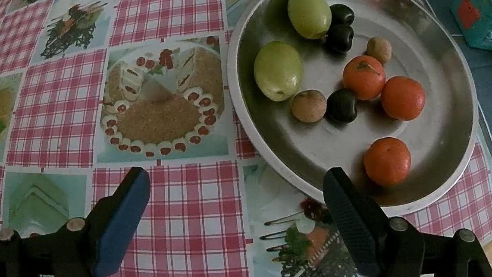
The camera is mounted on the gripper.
<question>Which half of the photo could be discarded by mistake without losing the part of the steel plate at (447, 62), left or right? Format: JSON</question>
<answer>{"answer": "left"}</answer>
<question>If air were blown at the dark plum from the photo's middle outward, which way would the dark plum be pushed, right or left? Format: JSON</question>
<answer>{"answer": "right"}</answer>
<question>If this image were displayed mirrored, would the part of the steel plate at (447, 62) show up on the right or left half? Format: JSON</question>
<answer>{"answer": "left"}</answer>
